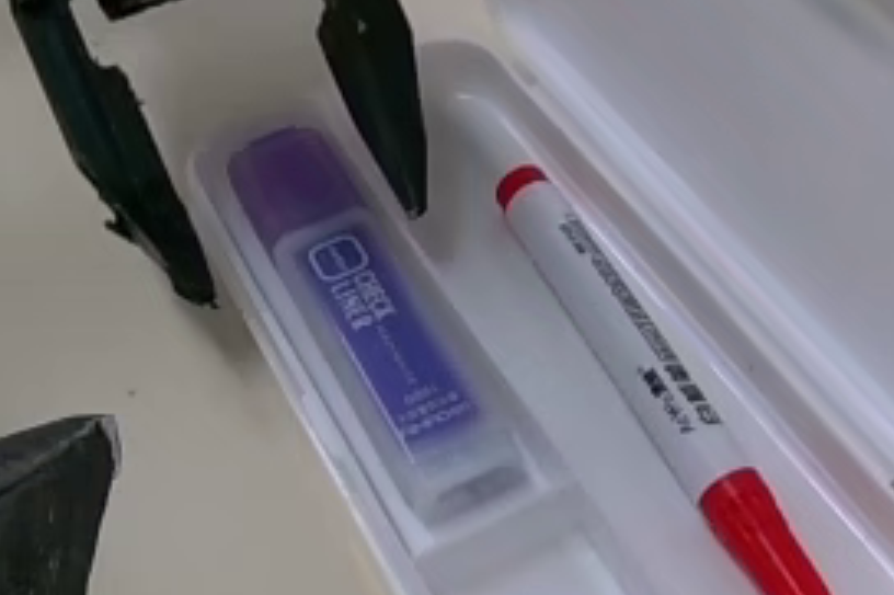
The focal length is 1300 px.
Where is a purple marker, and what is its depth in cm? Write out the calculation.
Position in the image: (448, 455)
Opposite edges: (322, 348), (419, 293)
Size in pixels = sqrt((419 - 322)^2 + (348 - 293)^2) = 112 px
True size ≈ 2.4 cm
Depth = focal length * true size / size in pixels = 1300 * 2.4 / 112 = 27.9 cm
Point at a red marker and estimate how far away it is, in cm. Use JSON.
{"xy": [619, 327], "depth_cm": 27.4}
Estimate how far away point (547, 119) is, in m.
0.315
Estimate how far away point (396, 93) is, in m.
0.297
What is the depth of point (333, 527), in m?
0.264
